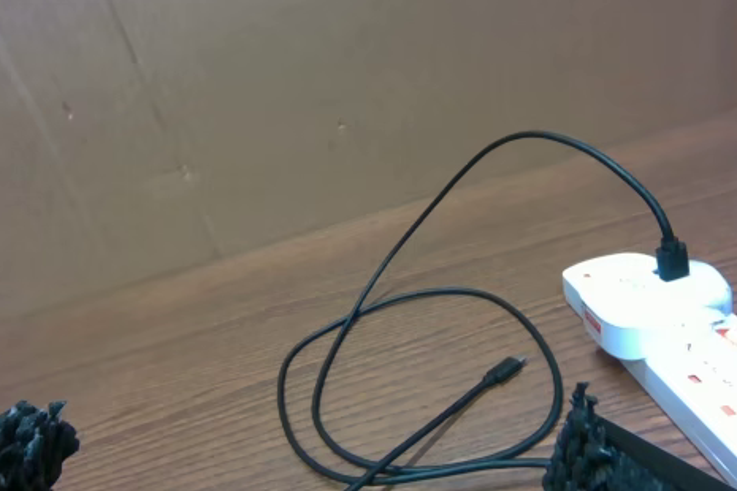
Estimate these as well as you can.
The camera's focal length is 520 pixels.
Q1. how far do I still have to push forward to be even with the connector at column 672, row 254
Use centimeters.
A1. 17.9

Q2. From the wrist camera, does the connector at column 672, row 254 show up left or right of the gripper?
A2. right

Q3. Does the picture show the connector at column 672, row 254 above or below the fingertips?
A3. above

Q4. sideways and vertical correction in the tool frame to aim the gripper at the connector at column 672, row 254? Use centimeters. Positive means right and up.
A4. [19.5, -4.8]

